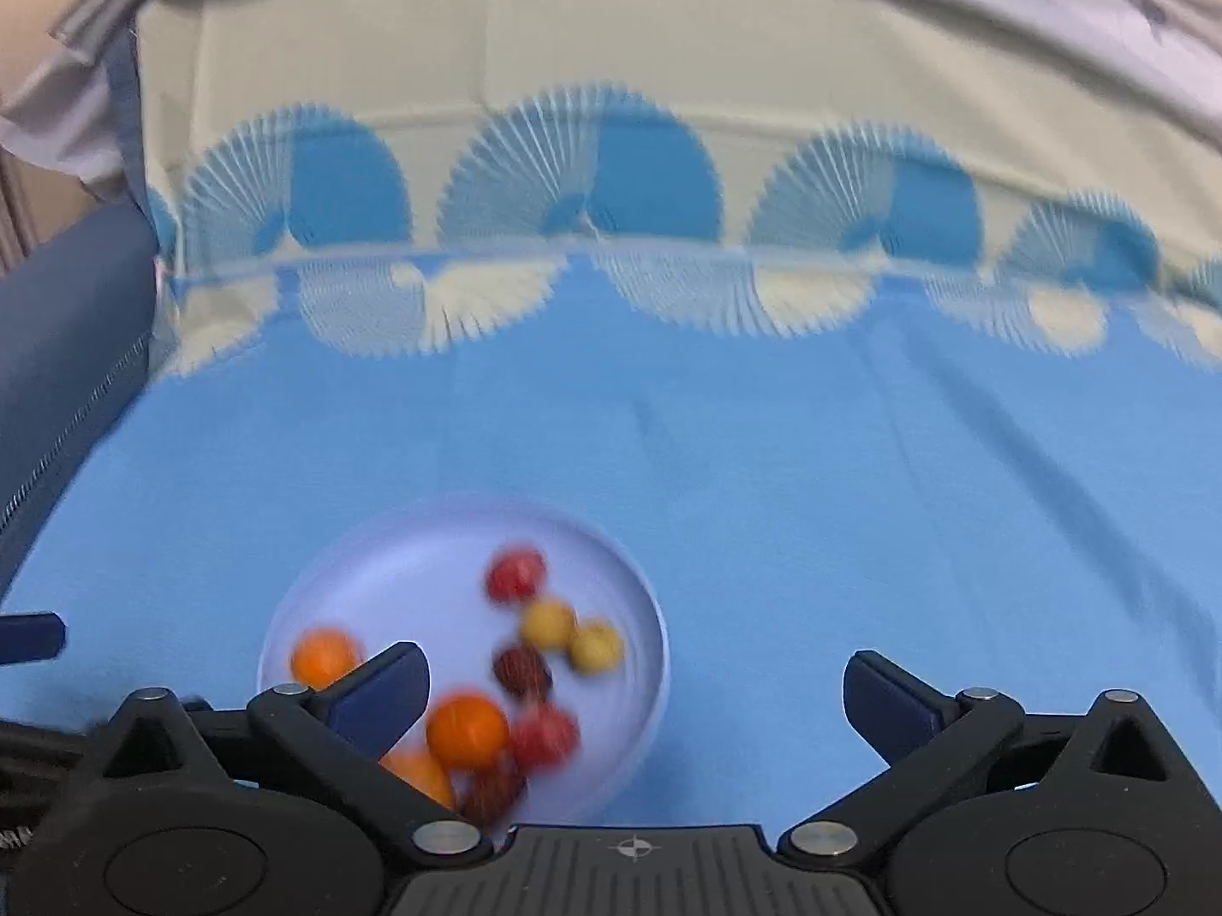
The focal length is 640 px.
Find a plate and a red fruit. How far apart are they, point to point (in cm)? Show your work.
Plate: at (407, 575), depth ~ 34.2 cm
Red fruit: at (515, 575), depth ~ 31.7 cm
Gap in the image plane ~ 6.8 cm
Depth gap = 34.2 - 31.7 = 2.5 cm
Straight-line distance = sqrt(gap in the image plane**2 + depth gap**2) = sqrt(6.8**2 + 2.5**2) = 7.2 cm
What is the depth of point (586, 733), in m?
0.277
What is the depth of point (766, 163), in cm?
56.1
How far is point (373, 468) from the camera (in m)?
0.413
